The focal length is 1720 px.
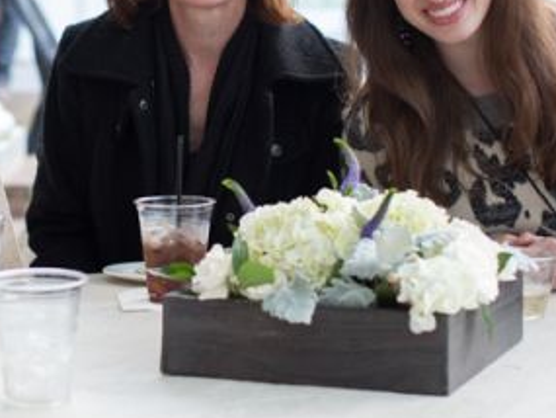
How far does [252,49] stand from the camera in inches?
128

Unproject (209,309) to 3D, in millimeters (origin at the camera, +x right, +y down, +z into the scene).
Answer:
(-81, 118, 2035)

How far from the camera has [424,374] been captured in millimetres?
1953

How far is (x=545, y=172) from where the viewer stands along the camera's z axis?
295 centimetres

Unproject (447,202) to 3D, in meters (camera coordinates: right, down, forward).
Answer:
(0.29, -0.01, 2.97)

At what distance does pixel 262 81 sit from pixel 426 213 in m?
1.18

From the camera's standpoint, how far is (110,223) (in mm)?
3286

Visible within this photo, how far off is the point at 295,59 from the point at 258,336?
1.27 metres

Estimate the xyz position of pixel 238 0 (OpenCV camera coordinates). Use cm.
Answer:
(-7, -40, 330)

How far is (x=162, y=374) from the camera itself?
207cm

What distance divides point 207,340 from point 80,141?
1.34m

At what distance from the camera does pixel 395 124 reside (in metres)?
3.01

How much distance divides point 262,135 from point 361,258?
1.24 metres

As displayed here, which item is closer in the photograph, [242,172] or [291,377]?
[291,377]

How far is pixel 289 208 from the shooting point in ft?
6.77

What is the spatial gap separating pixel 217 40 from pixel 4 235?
702mm

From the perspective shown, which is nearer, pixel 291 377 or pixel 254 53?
pixel 291 377

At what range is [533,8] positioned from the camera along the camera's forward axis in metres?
3.00

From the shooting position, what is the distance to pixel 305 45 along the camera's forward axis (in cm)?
324

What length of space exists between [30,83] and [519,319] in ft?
28.7
